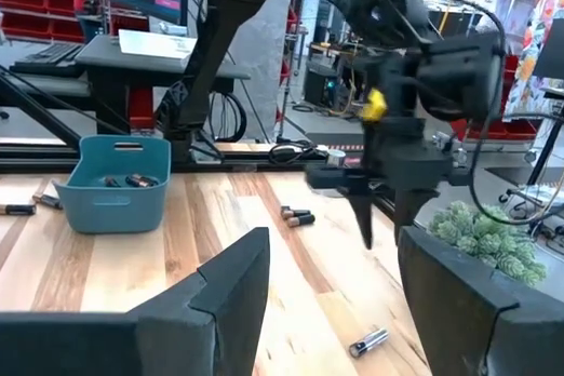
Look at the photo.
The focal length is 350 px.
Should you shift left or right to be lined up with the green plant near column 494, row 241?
right

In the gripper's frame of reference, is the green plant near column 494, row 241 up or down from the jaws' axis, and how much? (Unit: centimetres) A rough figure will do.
14 centimetres down

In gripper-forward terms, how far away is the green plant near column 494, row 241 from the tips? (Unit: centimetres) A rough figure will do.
24 centimetres

